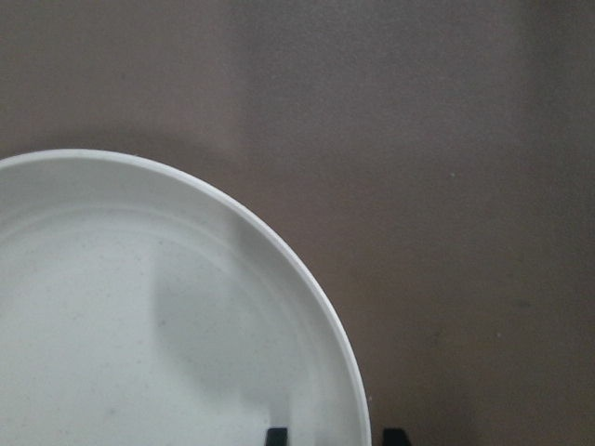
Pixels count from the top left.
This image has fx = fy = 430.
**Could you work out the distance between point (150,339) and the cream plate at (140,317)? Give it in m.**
0.009 metres.

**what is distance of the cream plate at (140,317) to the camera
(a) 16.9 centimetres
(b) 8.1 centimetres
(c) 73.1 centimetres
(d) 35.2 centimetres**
a

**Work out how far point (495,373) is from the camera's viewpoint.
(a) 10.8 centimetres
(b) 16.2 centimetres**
b

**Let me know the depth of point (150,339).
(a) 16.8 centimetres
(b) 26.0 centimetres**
a

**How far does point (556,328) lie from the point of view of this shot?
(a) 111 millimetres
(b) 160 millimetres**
b

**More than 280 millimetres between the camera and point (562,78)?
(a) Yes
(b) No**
b

